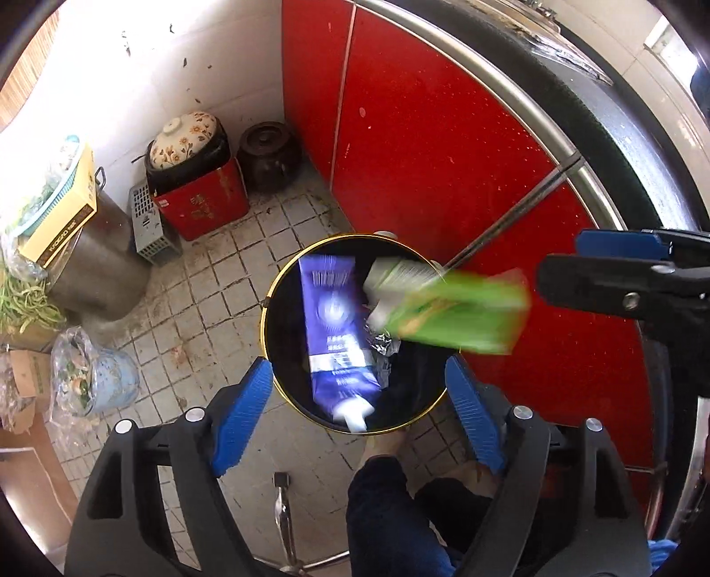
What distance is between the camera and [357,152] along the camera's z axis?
1.714 feet

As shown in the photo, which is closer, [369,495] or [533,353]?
[533,353]

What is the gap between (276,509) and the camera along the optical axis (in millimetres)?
547

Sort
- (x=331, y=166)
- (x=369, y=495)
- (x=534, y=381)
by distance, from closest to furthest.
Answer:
1. (x=534, y=381)
2. (x=369, y=495)
3. (x=331, y=166)

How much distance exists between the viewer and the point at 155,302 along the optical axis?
74.2 cm

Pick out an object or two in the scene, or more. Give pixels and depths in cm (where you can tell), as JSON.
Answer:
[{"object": "purple packet", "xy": [335, 329], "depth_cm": 21.9}, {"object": "green packet", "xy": [466, 313]}, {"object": "bin", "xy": [284, 284], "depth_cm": 32.6}]

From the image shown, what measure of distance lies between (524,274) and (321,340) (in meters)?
0.25

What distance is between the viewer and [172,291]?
2.506 feet

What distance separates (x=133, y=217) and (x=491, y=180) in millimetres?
977

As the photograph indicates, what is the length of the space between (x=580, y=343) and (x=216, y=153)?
0.84 m

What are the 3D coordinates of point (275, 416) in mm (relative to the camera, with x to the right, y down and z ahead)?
(-232, 367, 701)

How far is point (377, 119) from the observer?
1.307 feet

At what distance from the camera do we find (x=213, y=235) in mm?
837

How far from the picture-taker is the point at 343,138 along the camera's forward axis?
0.54m

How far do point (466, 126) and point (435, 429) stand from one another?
0.80m

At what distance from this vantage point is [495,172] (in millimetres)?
255

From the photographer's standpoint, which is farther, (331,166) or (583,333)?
(331,166)

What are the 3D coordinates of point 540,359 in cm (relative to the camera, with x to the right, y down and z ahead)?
(25.8, 9.9, 30.9)
